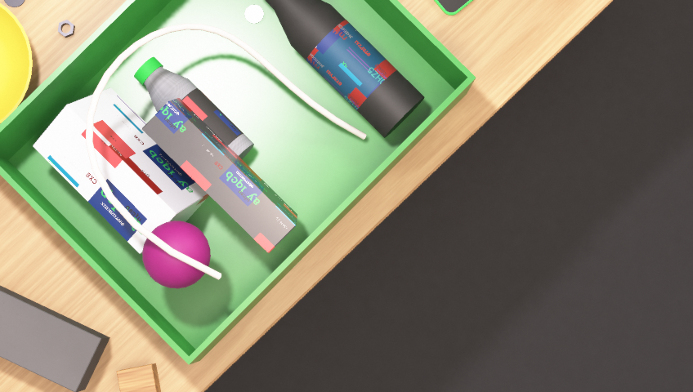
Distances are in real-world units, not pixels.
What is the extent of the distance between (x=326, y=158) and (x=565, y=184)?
2.356 ft

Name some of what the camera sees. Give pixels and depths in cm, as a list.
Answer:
- box (120,165): 154.7 cm

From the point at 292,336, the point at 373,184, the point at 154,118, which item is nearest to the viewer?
the point at 154,118

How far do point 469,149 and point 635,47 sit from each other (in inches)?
11.36

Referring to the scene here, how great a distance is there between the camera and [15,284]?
165.3 cm

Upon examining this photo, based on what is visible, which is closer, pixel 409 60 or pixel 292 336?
pixel 409 60

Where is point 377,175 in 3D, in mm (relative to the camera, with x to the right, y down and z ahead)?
(30, -20, 1542)

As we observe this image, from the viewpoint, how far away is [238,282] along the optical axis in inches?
64.98

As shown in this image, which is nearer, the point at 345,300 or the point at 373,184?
the point at 373,184

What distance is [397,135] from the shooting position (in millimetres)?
1662

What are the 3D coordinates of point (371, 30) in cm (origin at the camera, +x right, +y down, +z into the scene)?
(2.7, -17.7, 167.1)

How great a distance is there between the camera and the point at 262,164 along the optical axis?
1.660 m

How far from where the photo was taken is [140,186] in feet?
5.071

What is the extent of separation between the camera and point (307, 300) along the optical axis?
2278 millimetres

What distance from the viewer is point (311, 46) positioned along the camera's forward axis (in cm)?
161.4

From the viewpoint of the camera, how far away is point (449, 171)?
7.522 feet

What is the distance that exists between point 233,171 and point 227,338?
219mm

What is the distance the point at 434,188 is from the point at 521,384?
31.2 centimetres
